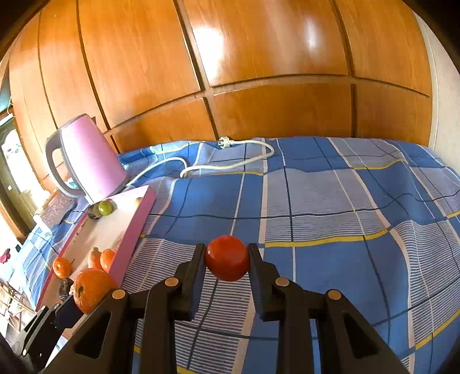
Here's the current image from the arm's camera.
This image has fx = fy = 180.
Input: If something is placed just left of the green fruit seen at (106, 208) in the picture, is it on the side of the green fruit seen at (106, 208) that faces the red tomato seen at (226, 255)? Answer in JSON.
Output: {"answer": "no"}
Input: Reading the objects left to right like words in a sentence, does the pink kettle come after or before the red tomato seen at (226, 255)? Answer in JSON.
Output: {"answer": "before"}
